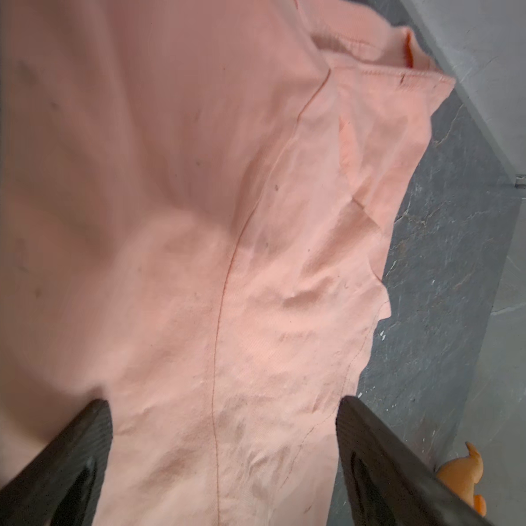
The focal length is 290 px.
(1) How would you describe where the peach cloth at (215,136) is, relative to the fingers, on all three gripper axes, in cm?
Solution: Left: 0.2 cm, then up: 7.5 cm, then forward: 5.2 cm
